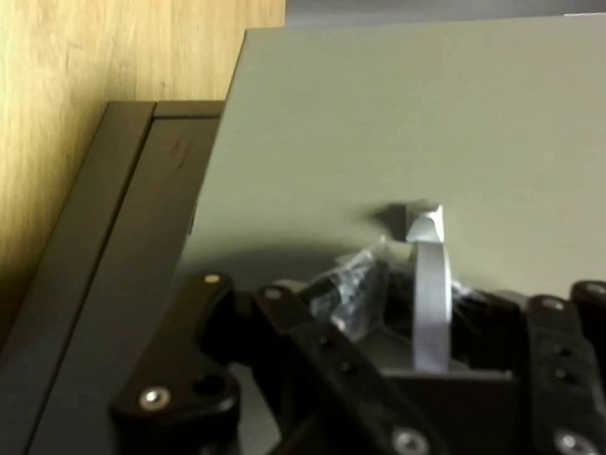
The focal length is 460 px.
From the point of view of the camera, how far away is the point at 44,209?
0.899ft

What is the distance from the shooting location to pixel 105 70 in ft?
1.03

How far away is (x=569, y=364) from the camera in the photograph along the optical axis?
91 millimetres

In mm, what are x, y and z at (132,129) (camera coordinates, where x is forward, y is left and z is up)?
(314, 118, 68)

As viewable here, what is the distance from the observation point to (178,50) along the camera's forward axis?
406 mm

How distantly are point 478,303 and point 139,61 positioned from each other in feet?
1.04

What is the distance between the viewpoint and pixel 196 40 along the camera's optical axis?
0.44 m

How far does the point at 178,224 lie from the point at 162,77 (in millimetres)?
168

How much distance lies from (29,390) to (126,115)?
0.607 feet

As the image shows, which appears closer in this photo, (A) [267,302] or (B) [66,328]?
(A) [267,302]

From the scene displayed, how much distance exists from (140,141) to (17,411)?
17.5 cm

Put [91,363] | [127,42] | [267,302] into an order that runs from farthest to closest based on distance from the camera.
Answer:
[127,42] > [91,363] > [267,302]

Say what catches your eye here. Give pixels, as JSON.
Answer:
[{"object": "drawer handle", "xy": [432, 319]}]

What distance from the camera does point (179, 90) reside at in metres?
0.41

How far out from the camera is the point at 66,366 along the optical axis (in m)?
0.24

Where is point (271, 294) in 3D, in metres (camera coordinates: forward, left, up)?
(0.121, 0.008, -0.018)

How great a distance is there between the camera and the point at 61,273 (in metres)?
0.27

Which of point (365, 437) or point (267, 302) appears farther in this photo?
point (267, 302)
